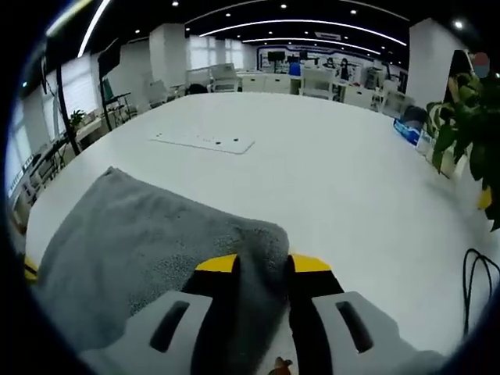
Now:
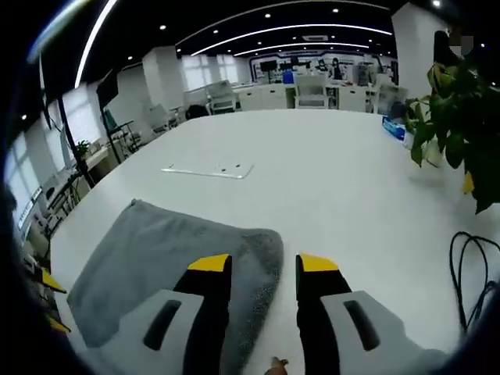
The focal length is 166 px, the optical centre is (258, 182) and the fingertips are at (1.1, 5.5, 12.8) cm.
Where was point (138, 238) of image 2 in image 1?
[105, 214]
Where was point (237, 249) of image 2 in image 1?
[227, 241]
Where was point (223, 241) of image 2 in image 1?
[209, 229]
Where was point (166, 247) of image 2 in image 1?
[136, 229]
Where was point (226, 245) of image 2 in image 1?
[212, 235]
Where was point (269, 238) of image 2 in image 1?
[273, 233]
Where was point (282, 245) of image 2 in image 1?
[288, 244]
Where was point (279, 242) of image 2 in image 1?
[285, 241]
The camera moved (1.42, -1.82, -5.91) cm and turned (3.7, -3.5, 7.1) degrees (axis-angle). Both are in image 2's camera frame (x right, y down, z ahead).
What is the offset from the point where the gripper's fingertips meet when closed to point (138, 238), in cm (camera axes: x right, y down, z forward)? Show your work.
Same point in image 1: (105, 214)
Lens distortion: too large to triangulate
Estimated depth ≈ 23.0 cm
Right of the camera ≈ -21.9 cm
Down from the camera ≈ 10.3 cm
Offset = (right, down, depth) − fingertips = (-21.9, 10.3, 23.0) − (1.1, 5.5, 12.8) = (-23.0, 4.8, 10.2) cm
Between the fingers? no
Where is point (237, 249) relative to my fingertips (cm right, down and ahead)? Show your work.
Same point in image 1: (227, 241)
Lens distortion: small
Without the rotation = (227, 241) rotated by (-3.7, 3.5, -7.1) degrees = (245, 256)
Parallax in x = 245 − 237 = 8 px, too small to triangulate
Estimated depth ≈ 20.1 cm
Right of the camera ≈ -2.7 cm
Down from the camera ≈ 8.8 cm
Offset = (right, down, depth) − fingertips = (-2.7, 8.8, 20.1) − (1.1, 5.5, 12.8) = (-3.8, 3.3, 7.3) cm
Between the fingers? no
